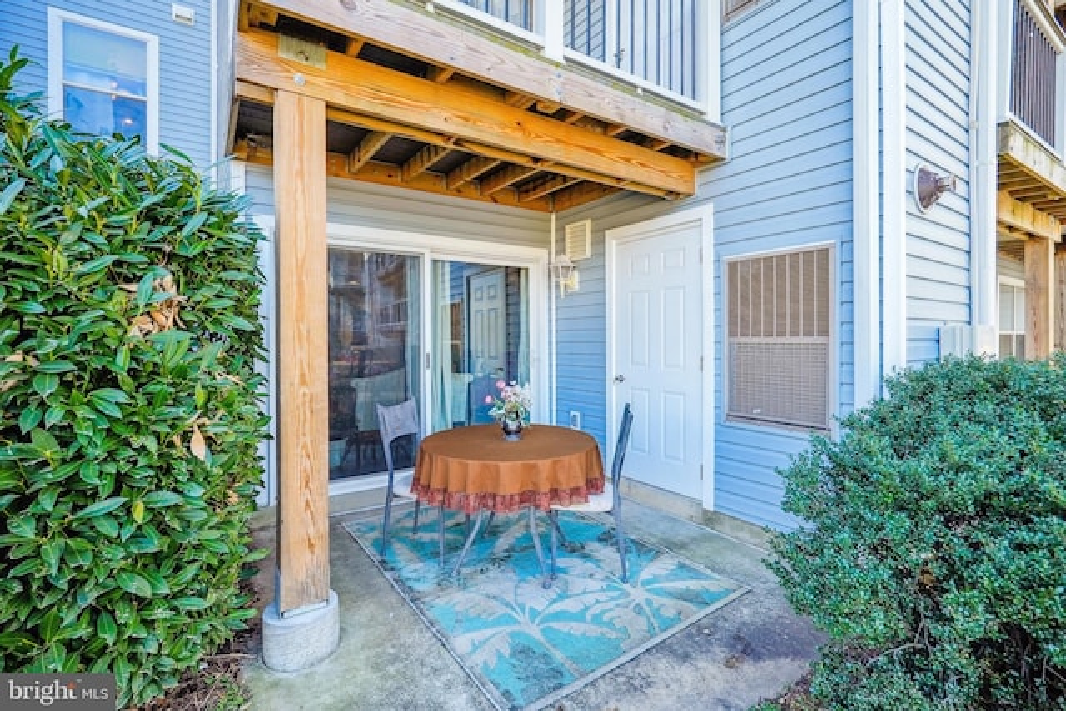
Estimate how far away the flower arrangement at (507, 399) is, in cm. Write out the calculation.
Edges: (484, 402), (531, 402)
Real size ≈ 29.6 cm
Size in pixels = 531 - 484 = 47 px
Focal length ≈ 490 px
Distance from the camera = focal length * real size / size in pixels = 490 * 29.6 / 47 = 308.6 cm
